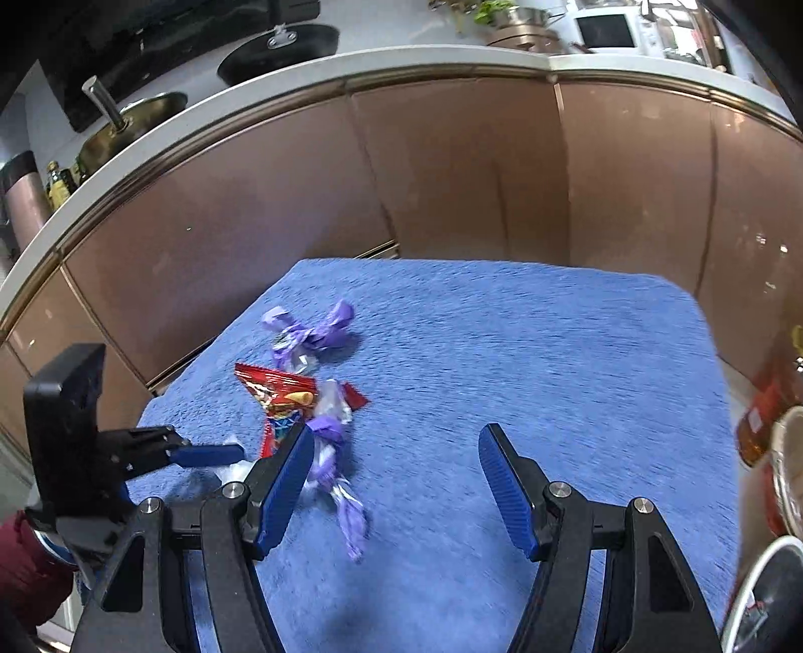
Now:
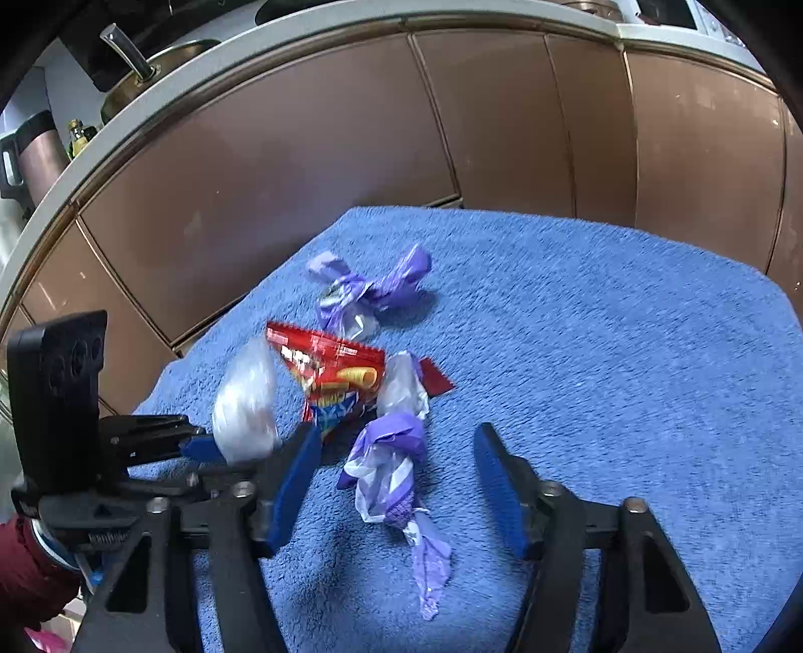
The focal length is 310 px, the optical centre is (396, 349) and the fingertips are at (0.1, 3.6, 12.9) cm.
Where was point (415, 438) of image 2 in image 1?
[335, 432]
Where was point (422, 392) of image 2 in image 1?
[346, 406]
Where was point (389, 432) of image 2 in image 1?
[316, 428]
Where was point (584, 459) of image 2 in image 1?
[465, 447]
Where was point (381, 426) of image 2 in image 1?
[312, 426]
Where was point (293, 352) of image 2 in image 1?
[255, 384]
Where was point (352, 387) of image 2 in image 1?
[296, 405]
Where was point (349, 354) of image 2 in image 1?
[292, 383]
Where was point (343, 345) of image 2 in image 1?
[287, 378]
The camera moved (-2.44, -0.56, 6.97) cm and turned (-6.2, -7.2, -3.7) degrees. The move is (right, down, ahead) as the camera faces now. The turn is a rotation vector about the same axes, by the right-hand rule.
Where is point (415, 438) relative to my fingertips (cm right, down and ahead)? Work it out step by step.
Match in image 1: (335, 432)
Lens distortion: too large to triangulate
Estimated depth ≈ 11.5 cm
Right of the camera = (x - centre x) * depth / focal length = (415 - 396) * 11.5 / 310 = 0.7 cm
Down from the camera = (y - centre y) * depth / focal length = (438 - 349) * 11.5 / 310 = 3.3 cm
Offset = (right, down, depth) - fingertips = (0.7, 3.3, 11.5) - (0.1, 3.6, 12.9) = (0.6, -0.3, -1.4) cm
If I closed now, would that point be between the fingertips? yes
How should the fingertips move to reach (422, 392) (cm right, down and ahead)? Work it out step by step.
Match in image 1: (346, 406)
Lens distortion: too large to triangulate
Estimated depth ≈ 14.7 cm
Right of the camera = (x - centre x) * depth / focal length = (422 - 396) * 14.7 / 310 = 1.2 cm
Down from the camera = (y - centre y) * depth / focal length = (392 - 349) * 14.7 / 310 = 2.0 cm
Offset = (right, down, depth) - fingertips = (1.2, 2.0, 14.7) - (0.1, 3.6, 12.9) = (1.1, -1.6, 1.8) cm
If I closed now, would that point be between the fingertips? no
